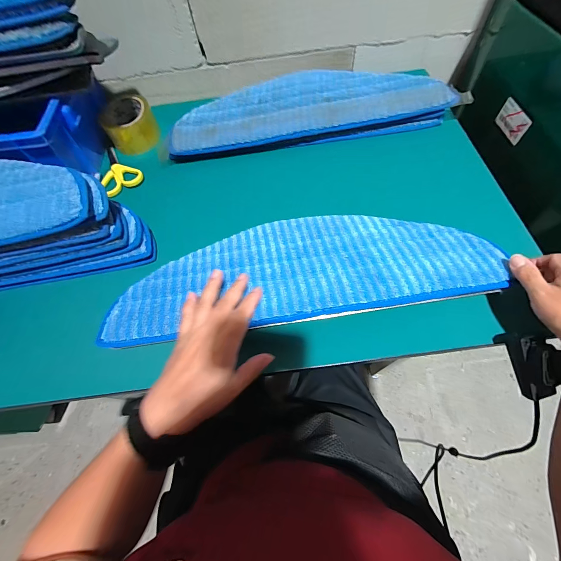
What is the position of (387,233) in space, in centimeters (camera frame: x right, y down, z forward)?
(14.9, -6.6, 39.0)

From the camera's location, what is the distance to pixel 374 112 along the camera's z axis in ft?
1.635

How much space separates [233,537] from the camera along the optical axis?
0.208 meters

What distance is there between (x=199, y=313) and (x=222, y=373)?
0.227ft

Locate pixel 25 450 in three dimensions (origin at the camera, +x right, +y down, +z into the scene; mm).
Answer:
(-887, 588, 987)

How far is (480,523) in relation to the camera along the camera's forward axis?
0.814 metres

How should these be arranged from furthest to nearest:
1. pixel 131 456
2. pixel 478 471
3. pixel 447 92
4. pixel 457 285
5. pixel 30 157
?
pixel 478 471 > pixel 447 92 > pixel 30 157 > pixel 457 285 > pixel 131 456

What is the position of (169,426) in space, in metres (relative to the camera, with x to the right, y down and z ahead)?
(-0.096, 0.126, 0.245)

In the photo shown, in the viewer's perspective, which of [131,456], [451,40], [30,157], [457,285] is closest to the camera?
[131,456]

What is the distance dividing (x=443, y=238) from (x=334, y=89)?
0.353 meters

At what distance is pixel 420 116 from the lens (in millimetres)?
511

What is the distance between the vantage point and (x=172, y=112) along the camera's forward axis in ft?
1.966

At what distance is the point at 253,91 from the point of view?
547 millimetres

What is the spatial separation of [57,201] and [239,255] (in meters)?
0.227

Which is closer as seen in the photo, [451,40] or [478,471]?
[451,40]

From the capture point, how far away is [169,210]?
56.8 cm

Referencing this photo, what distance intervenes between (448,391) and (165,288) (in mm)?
1061

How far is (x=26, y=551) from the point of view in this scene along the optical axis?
0.248 m

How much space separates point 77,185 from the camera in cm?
35.2

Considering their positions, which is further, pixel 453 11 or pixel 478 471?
pixel 478 471

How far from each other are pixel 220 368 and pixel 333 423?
0.213 metres

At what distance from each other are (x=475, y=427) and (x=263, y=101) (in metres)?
1.145
